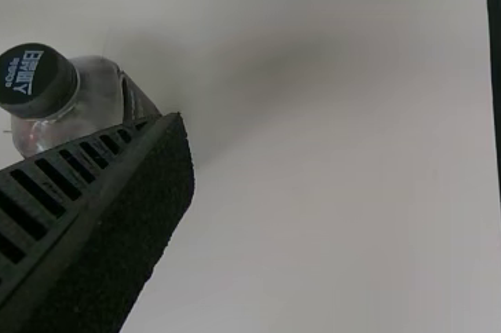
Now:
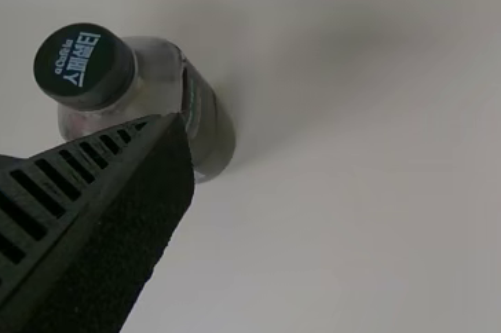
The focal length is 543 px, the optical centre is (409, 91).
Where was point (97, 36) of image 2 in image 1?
[40, 52]
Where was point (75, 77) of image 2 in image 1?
[23, 88]
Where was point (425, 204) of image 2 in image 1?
[360, 184]
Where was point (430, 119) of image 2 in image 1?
[356, 110]
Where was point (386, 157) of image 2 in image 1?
[320, 148]
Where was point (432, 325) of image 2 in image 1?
[379, 288]
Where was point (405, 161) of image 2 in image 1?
[338, 149]
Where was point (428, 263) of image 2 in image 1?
[369, 234]
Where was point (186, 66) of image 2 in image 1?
[124, 77]
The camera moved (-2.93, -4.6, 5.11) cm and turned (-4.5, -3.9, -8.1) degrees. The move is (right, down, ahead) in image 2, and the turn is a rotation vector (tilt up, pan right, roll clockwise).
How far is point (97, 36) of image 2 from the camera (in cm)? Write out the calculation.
In image 1: (40, 52)
Lens distortion: too large to triangulate
Depth by eye ≈ 25.3 cm
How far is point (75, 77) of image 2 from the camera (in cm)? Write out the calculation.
In image 1: (23, 88)
Lens distortion: too large to triangulate
Depth by eye ≈ 24.5 cm
